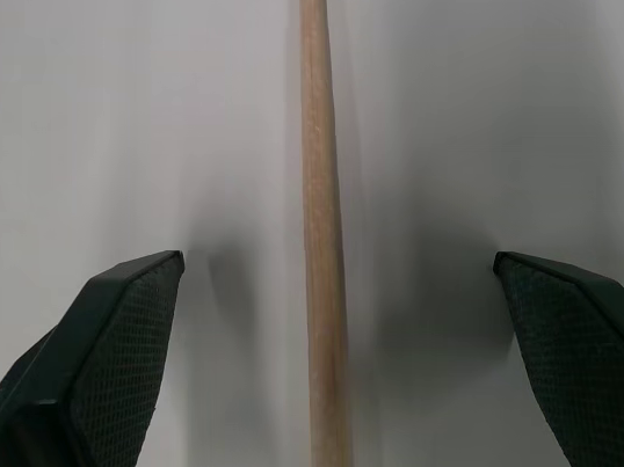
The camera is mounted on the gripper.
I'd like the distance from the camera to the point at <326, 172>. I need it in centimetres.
10.9 centimetres

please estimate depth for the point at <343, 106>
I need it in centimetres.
11.8 centimetres

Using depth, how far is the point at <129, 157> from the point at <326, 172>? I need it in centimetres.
5.3 centimetres

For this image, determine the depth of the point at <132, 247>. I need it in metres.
0.112 metres

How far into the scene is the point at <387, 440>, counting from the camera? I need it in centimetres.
9.5 centimetres

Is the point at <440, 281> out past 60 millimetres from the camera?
Yes

